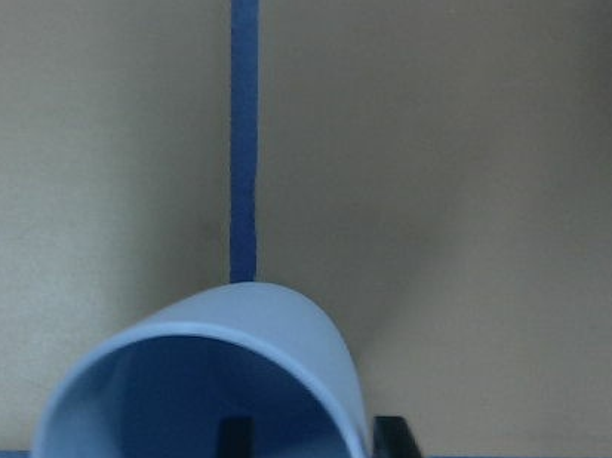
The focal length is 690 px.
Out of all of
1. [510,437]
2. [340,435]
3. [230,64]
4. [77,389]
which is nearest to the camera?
[77,389]

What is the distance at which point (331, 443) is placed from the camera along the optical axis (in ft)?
0.755

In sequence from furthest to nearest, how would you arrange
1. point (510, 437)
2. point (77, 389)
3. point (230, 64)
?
point (510, 437), point (230, 64), point (77, 389)

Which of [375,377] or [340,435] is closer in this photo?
[340,435]

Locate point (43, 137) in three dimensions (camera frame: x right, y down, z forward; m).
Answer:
(-0.100, -0.035, 0.254)

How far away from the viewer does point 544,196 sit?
26.3cm

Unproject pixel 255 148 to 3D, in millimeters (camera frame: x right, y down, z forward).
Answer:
(-19, -30, 257)

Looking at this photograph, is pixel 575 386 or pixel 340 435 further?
pixel 575 386

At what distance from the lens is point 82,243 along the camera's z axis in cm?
25.9

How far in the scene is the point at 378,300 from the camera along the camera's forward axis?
10.47 inches

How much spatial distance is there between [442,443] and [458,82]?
0.457 ft

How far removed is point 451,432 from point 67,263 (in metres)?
0.163

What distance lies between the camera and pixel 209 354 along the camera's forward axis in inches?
10.06

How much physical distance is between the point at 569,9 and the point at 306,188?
0.116m

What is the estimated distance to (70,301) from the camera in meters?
0.262

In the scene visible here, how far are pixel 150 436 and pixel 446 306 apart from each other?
12.1 centimetres

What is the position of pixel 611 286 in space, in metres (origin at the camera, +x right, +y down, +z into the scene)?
(0.115, 0.022, 0.268)

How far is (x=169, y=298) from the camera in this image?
0.263 m

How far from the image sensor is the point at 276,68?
0.833 ft

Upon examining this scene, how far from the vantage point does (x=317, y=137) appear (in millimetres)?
257

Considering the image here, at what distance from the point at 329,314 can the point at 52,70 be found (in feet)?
0.460
